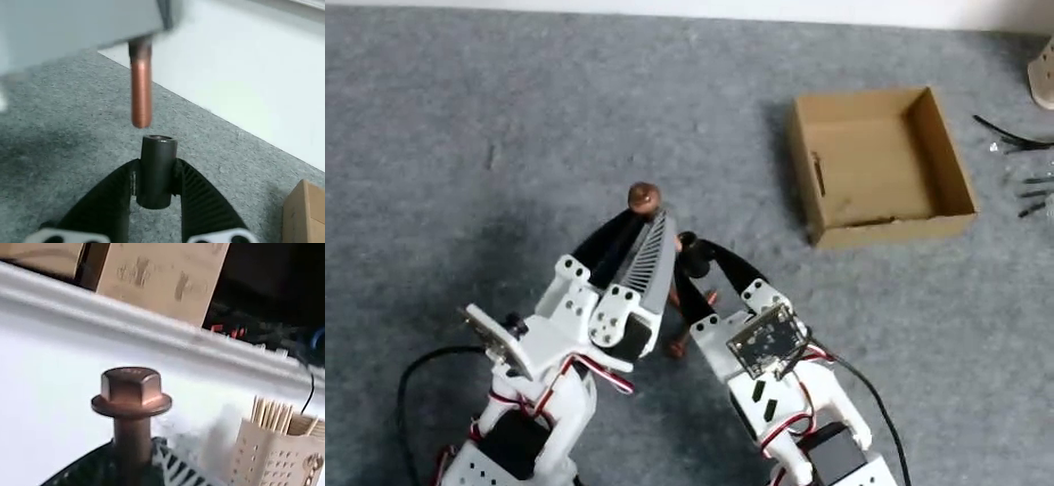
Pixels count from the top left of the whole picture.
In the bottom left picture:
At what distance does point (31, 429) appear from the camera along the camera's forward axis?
50.1 cm

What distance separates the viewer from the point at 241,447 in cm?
66.1

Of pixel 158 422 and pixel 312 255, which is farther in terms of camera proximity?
pixel 312 255

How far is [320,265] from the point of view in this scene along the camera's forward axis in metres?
1.070

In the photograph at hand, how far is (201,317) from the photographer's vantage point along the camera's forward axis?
66.8 cm

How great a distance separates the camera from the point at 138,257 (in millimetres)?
583

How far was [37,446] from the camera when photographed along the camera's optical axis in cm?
50.9

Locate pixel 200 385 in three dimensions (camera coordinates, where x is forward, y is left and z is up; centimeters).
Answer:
(65.8, -5.8, -3.2)

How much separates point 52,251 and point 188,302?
23.5cm

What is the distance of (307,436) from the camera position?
0.657 meters

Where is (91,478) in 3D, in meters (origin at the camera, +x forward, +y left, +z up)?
(0.108, 0.018, -0.029)

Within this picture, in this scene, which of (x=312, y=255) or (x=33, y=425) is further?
(x=312, y=255)

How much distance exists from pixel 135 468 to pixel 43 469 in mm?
439

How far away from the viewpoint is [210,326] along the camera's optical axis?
2.504 feet

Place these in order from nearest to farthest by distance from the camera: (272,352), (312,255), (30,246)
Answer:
(30,246)
(272,352)
(312,255)

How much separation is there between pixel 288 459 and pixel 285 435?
0.043 m

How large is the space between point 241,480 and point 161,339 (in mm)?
255
